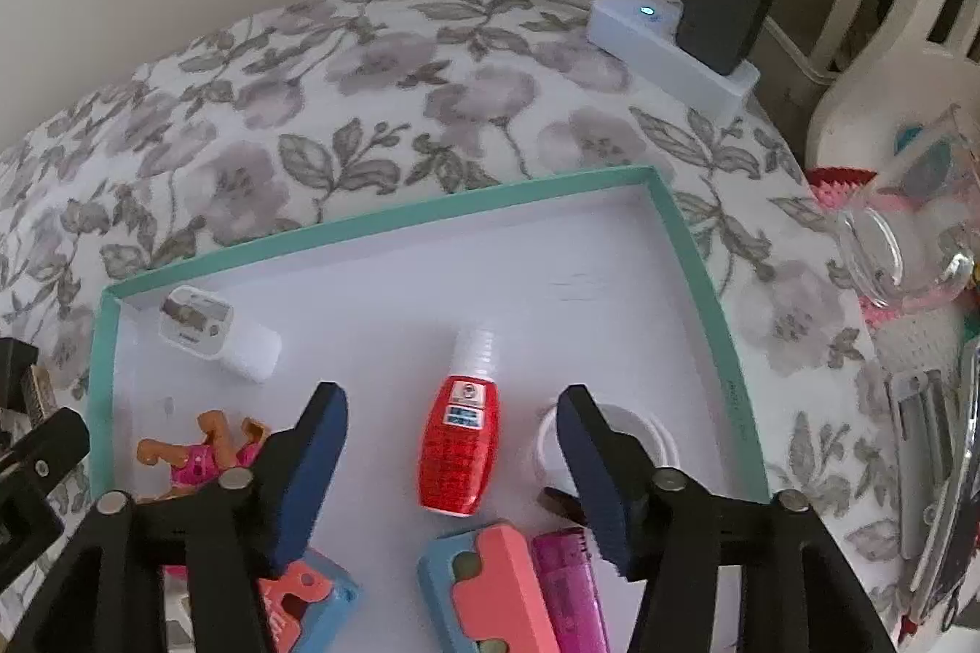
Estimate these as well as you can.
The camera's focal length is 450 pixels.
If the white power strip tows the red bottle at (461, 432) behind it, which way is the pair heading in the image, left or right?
Right.

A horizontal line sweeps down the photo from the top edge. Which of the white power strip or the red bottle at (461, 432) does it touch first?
The white power strip.

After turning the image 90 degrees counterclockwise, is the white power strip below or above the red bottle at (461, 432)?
Above.

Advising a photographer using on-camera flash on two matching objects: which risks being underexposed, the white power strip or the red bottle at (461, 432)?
The white power strip.

